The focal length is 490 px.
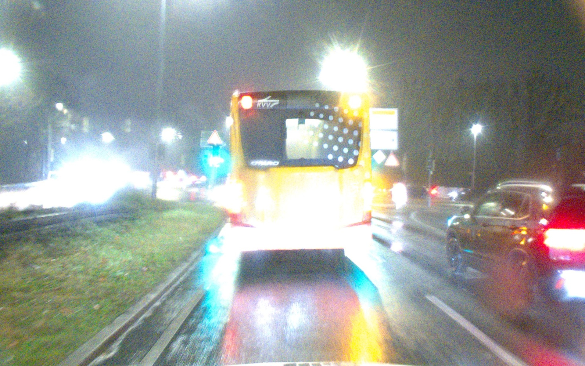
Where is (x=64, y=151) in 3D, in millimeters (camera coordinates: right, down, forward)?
(-3755, -494, 8158)

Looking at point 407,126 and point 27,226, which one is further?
point 407,126

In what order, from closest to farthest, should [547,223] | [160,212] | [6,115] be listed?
[547,223], [160,212], [6,115]

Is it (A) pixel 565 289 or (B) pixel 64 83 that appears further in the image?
(B) pixel 64 83

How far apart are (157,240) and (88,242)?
214 centimetres

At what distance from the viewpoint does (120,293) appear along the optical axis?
6.33 meters

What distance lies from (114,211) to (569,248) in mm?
9936

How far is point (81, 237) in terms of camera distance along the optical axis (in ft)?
30.9

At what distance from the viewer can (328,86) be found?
8.16 meters

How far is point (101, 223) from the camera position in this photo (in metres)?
10.7

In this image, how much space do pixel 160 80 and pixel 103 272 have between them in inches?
469

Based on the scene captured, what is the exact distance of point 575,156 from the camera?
1325 inches

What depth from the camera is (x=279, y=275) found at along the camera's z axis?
815 cm

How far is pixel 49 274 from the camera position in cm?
667

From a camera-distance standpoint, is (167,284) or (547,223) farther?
(167,284)

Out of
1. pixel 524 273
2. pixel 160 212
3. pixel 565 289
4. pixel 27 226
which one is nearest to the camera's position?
pixel 565 289

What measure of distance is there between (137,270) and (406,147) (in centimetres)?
2511

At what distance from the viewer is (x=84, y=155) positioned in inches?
325

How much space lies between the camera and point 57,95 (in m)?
50.7

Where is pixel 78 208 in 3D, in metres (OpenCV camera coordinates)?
(-4.14, 0.46, 9.55)

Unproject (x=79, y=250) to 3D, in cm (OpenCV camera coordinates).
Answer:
(-358, 107, 831)

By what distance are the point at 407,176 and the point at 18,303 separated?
21.3m

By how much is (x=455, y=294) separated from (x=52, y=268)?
5607mm
